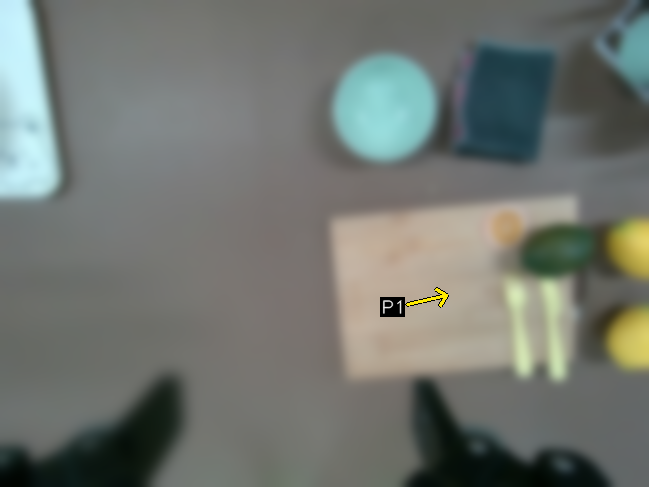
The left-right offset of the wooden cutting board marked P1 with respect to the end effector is 180mm right.
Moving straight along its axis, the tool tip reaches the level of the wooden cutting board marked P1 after 376mm.
